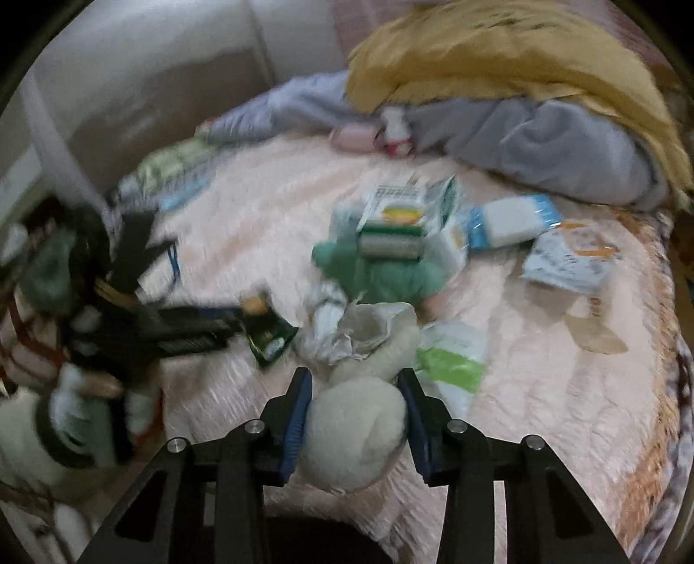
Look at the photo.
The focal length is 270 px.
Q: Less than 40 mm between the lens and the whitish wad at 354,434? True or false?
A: False.
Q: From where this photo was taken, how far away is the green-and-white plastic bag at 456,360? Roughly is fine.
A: Approx. 160 mm.
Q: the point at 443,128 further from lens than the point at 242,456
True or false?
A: True.
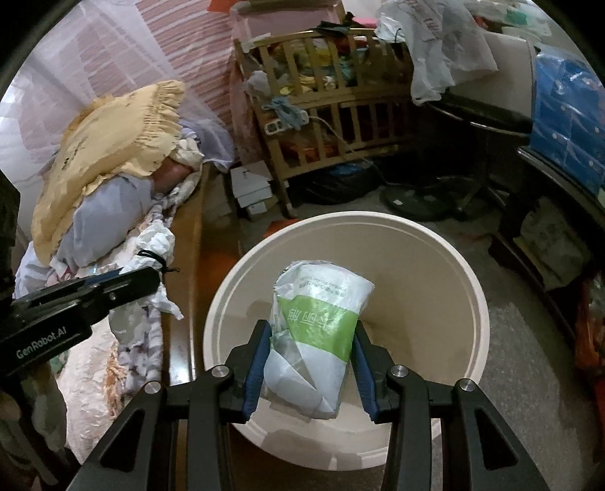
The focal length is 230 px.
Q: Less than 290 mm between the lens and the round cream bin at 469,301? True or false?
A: True.
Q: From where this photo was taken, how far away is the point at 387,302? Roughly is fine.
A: Approx. 352 mm.
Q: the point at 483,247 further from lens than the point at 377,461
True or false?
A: True.
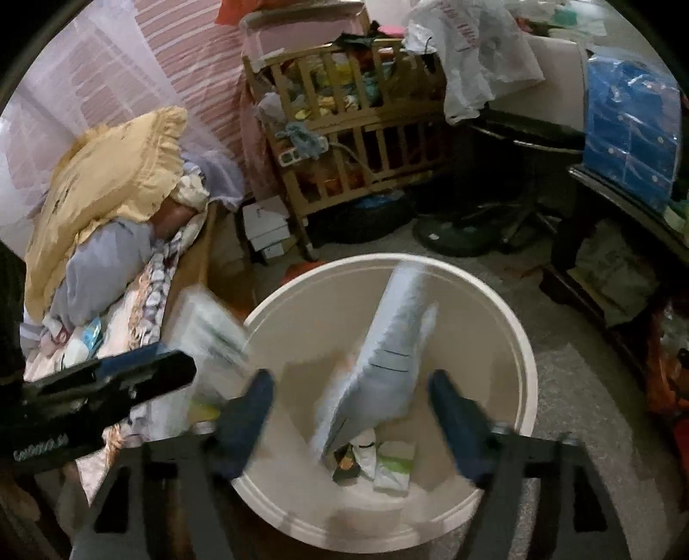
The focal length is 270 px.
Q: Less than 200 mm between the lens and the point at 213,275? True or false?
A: False.
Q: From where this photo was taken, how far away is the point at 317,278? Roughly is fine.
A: Approx. 281 mm.
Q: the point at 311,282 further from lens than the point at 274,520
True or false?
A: True.
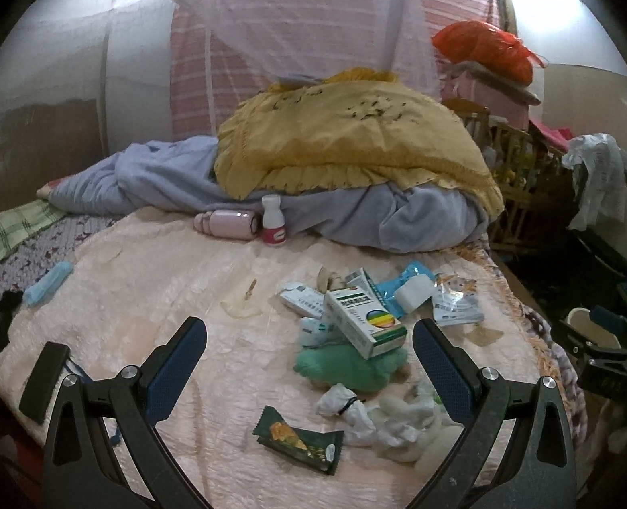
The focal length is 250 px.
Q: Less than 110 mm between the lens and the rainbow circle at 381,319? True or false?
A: False.
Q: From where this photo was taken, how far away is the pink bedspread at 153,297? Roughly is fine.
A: Approx. 369 mm.
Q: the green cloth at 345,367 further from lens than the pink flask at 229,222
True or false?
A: False.
